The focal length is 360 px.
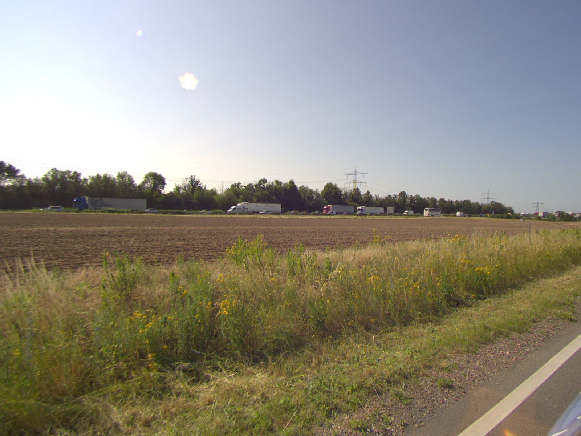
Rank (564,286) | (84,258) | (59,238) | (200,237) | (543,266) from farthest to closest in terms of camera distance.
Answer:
1. (200,237)
2. (59,238)
3. (543,266)
4. (84,258)
5. (564,286)

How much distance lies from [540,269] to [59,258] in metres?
12.7

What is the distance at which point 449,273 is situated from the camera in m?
7.91

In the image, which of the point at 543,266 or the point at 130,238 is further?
the point at 130,238

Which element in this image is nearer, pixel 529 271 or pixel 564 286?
pixel 564 286

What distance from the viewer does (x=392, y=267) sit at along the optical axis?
785cm

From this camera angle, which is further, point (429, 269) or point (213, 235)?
point (213, 235)

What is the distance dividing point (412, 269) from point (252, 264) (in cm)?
343

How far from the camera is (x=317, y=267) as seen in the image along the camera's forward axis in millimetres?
6726

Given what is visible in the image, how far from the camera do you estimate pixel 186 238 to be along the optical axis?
14858 mm

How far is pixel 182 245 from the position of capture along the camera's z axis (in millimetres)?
12291

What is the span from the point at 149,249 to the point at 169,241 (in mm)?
2209

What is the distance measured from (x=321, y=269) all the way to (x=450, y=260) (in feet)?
10.5

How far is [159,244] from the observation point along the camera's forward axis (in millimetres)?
12161

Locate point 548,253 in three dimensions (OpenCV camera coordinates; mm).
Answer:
(7948, 1052, 10851)

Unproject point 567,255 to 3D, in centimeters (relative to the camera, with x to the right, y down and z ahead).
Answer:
(977, 126, 1238)

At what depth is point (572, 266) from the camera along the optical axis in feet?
36.4

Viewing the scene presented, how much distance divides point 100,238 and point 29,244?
239 centimetres

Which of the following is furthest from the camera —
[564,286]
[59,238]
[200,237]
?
[200,237]

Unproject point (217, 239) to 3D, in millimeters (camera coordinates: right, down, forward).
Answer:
(-2986, 829, 14945)

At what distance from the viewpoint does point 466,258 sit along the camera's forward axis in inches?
352

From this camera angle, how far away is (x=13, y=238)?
13.1m

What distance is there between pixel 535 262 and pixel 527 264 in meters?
0.49
